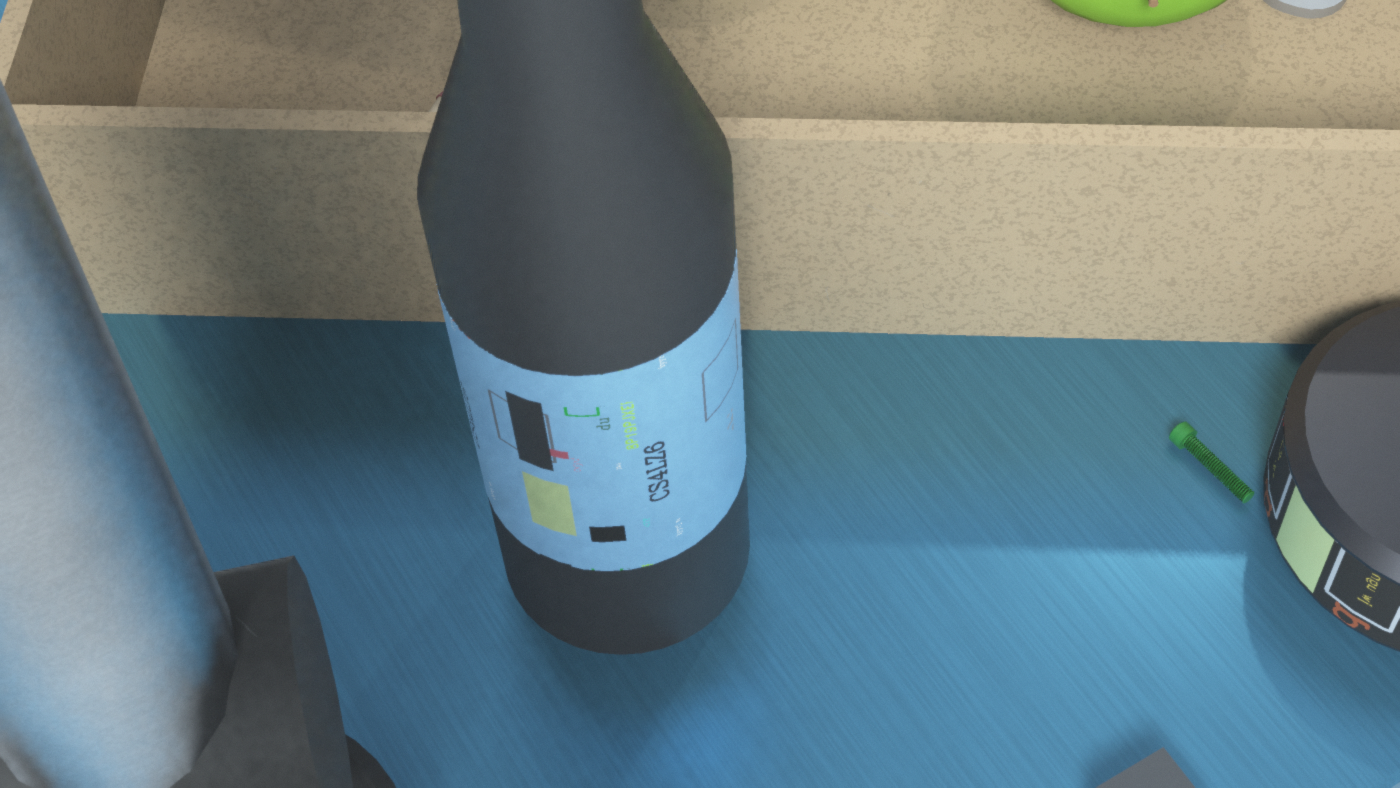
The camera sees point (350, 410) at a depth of 53.9 cm.
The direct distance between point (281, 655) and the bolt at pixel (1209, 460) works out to 25.0 cm.
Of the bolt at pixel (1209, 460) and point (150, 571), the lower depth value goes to point (150, 571).
